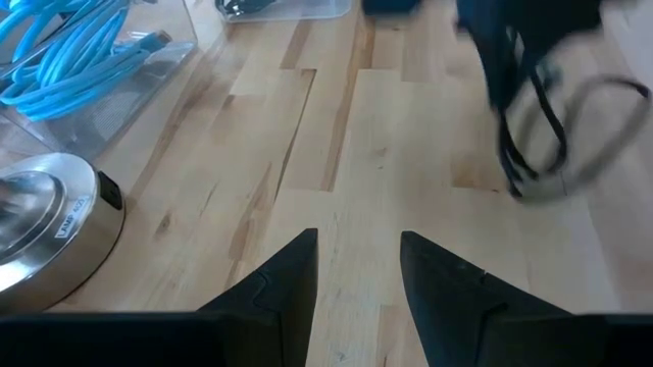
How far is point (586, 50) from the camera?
32.6 centimetres

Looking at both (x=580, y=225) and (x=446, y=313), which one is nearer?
(x=446, y=313)

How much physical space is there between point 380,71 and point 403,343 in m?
0.26

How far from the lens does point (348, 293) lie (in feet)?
0.69

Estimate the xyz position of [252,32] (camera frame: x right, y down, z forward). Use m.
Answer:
(-0.100, -0.202, 0.427)

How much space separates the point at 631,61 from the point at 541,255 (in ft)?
0.79

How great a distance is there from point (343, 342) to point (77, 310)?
0.18 meters

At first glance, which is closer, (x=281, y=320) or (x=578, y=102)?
(x=281, y=320)

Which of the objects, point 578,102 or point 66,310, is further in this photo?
point 578,102

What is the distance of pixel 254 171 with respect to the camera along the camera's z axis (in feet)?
0.93

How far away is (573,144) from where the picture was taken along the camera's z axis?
0.857 ft

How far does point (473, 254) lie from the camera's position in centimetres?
21.9

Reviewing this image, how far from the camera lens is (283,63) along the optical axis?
37.6 centimetres

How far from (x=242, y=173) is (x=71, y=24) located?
0.646ft

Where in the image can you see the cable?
[541, 133]

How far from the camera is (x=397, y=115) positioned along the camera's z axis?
30.5cm

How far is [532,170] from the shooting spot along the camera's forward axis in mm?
253

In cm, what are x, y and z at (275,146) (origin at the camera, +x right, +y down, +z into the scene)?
(-4.8, -3.7, 29.7)
